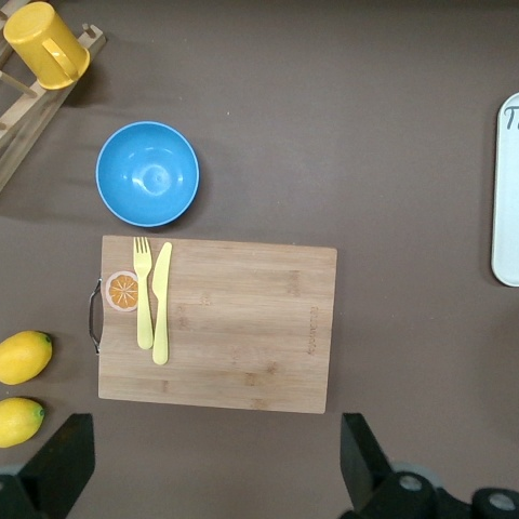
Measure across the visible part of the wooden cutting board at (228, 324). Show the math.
Real span ≈ 31.9 cm
Edges: (104, 316), (330, 331)
Span in pixels = sqrt((330 - 104)^2 + (331 - 316)^2) = 226 px
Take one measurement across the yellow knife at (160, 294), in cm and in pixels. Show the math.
Real span ≈ 16.6 cm
Edges: (159, 363), (162, 245)
Span in pixels = sqrt((162 - 159)^2 + (363 - 245)^2) = 118 px
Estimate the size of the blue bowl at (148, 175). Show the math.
Real span ≈ 13.4 cm
Edges: (147, 121), (147, 226)
Span in pixels = 226 - 121 = 105 px
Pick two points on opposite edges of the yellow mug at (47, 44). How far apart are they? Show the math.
Real span ≈ 6.3 cm
Edges: (26, 62), (68, 28)
Span in pixels = sqrt((68 - 26)^2 + (62 - 28)^2) = 54 px
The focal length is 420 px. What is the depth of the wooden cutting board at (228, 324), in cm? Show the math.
Distance from the camera = focal length * real span / span in pixels = 420 * 31.9 / 226 = 59.3 cm
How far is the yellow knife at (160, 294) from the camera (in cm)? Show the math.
Distance from the camera = focal length * real span / span in pixels = 420 * 16.6 / 118 = 59.1 cm
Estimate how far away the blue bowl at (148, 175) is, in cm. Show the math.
Distance from the camera = focal length * real span / span in pixels = 420 * 13.4 / 105 = 53.6 cm
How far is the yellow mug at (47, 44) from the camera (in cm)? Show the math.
Distance from the camera = focal length * real span / span in pixels = 420 * 6.3 / 54 = 49.0 cm
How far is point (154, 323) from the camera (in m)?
0.59
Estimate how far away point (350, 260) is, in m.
0.59
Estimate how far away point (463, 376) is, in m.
0.60
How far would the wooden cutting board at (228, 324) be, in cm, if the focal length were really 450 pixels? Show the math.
Distance from the camera = focal length * real span / span in pixels = 450 * 31.9 / 226 = 63.5 cm
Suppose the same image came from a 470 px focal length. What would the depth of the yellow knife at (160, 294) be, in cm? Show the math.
Distance from the camera = focal length * real span / span in pixels = 470 * 16.6 / 118 = 66.1 cm
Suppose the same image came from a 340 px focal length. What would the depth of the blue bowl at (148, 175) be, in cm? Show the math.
Distance from the camera = focal length * real span / span in pixels = 340 * 13.4 / 105 = 43.4 cm
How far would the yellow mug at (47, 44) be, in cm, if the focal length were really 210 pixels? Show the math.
Distance from the camera = focal length * real span / span in pixels = 210 * 6.3 / 54 = 24.5 cm
